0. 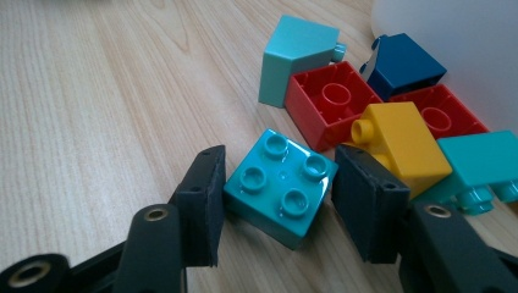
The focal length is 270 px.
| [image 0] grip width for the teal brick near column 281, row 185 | 28 millimetres |
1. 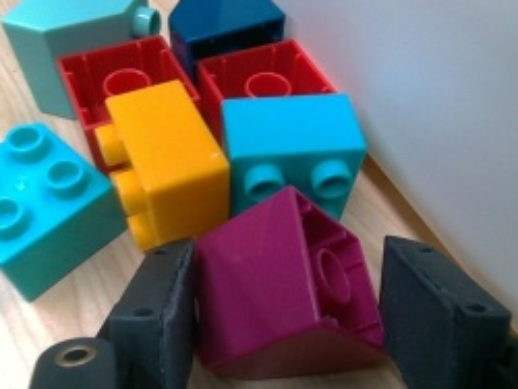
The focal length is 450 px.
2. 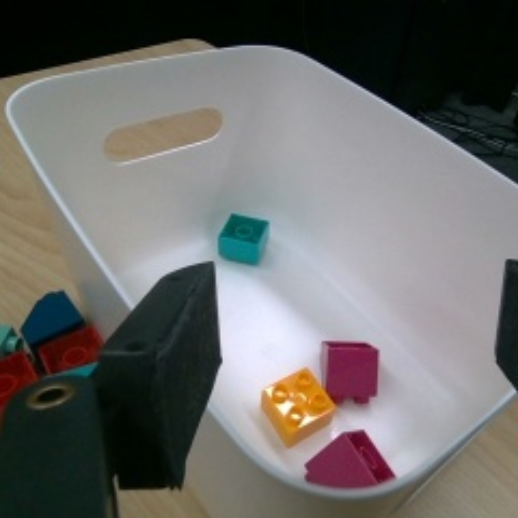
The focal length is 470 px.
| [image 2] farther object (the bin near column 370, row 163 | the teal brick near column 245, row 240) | the teal brick |
